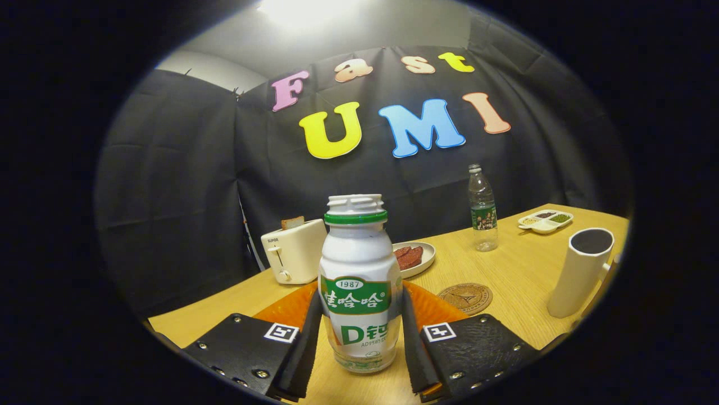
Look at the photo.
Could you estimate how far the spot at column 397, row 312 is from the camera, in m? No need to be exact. 0.11 meters, roughly.
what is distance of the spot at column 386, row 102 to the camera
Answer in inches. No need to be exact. 30 inches, roughly.
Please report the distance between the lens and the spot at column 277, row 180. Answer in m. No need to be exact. Around 0.84 meters.
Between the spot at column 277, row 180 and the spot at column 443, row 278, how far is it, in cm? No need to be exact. That's roughly 85 centimeters.
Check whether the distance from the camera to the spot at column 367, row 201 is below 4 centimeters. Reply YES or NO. NO.
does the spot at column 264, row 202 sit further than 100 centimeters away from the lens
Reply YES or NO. NO.
